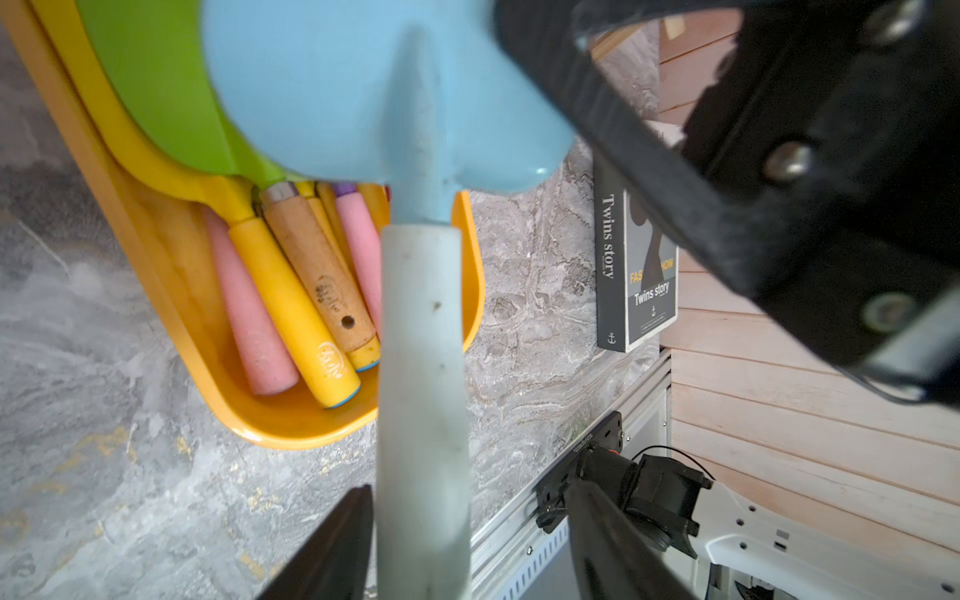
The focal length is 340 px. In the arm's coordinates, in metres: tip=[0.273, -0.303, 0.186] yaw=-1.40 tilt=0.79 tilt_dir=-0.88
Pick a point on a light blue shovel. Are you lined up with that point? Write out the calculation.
Light blue shovel: at (365, 90)
Where the gripper would land if it went straight down: (328, 388)
Gap right in the picture ≈ -0.033 m, after correcting for the viewing angle (in raw pixels, the point is right of the landing spot)
Gap up in the picture ≈ 0.088 m
Picture right, in the arm's axes = (cos(yaw), sin(yaw)) = (cos(-1.40), sin(-1.40)) = (0.170, -0.985)
Picture up, in the arm's axes = (-sin(yaw), cos(yaw)) = (0.985, 0.170)
Move = gap right × picture right + gap up × picture up = -0.033 × (0.170, -0.985) + 0.088 × (0.985, 0.170) = (0.081, 0.047) m
Goal = tip + move = (0.273, -0.303) + (0.081, 0.047) = (0.354, -0.256) m
Length of the move = √(0.081² + 0.047²) = 0.094 m
Lined up (within 0.02 m)? 0.094 ≥ 0.02, so no
